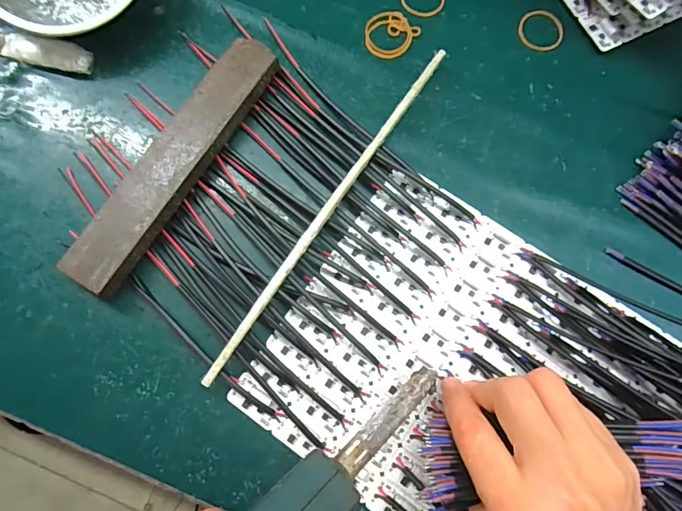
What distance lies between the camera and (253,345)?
0.252 metres

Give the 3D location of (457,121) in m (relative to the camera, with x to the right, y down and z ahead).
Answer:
(0.087, -0.100, 0.303)

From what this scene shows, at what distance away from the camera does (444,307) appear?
0.269 metres

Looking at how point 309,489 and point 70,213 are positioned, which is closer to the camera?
point 309,489

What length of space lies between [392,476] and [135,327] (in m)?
0.188

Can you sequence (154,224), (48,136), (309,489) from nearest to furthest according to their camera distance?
1. (309,489)
2. (154,224)
3. (48,136)

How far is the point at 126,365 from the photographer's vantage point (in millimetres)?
259

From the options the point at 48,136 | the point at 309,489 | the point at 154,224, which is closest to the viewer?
the point at 309,489

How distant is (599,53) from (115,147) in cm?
36.9

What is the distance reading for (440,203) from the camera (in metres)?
0.286

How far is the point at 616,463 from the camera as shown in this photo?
180mm

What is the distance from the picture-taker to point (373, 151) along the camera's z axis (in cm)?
27.8

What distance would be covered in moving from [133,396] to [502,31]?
0.374 m

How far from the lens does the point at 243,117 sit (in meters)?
0.290

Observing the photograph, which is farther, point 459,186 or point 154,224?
point 459,186

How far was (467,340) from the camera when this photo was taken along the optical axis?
0.265 metres

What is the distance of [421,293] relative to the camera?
27.2 cm

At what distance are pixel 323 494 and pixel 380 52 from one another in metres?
0.295

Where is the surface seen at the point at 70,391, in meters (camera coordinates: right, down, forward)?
(-0.170, 0.085, 0.254)

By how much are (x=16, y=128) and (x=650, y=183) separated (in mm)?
452

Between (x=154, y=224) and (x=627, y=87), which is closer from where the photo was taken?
(x=154, y=224)

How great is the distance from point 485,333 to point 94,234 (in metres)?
0.259

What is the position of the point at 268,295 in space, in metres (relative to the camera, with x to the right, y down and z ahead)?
(-0.045, 0.025, 0.250)
